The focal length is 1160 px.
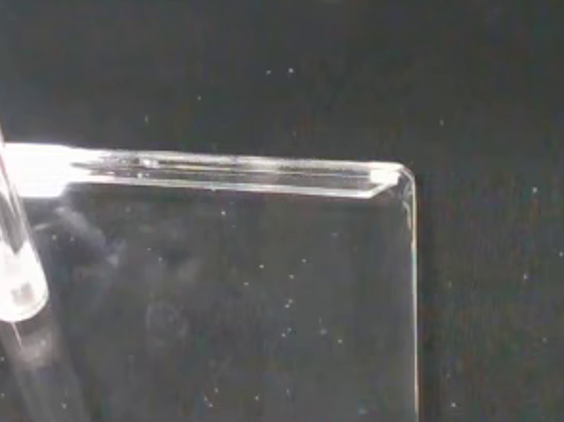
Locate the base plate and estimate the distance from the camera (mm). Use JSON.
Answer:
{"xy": [194, 333], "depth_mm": 291}

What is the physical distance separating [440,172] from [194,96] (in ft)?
0.242

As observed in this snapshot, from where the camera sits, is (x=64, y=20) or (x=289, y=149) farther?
(x=64, y=20)

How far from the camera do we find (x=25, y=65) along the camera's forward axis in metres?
0.346

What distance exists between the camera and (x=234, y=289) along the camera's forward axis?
0.977ft

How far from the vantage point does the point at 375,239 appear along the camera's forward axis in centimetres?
30.7

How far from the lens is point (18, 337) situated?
0.947 feet

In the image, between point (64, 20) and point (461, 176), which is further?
point (64, 20)

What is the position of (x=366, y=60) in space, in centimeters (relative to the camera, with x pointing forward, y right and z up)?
(34.6, 2.5, 4.5)

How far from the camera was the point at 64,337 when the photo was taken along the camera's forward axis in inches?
11.38

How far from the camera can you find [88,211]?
31.1 cm

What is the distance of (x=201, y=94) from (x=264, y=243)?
0.057 meters

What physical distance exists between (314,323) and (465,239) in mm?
48

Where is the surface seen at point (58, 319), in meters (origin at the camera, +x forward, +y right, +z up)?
(0.292, -0.056, -0.028)

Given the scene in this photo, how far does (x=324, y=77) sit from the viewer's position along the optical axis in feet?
1.123

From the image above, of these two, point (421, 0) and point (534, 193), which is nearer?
point (534, 193)

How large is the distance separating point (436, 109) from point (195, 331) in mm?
98

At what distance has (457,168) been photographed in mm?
323
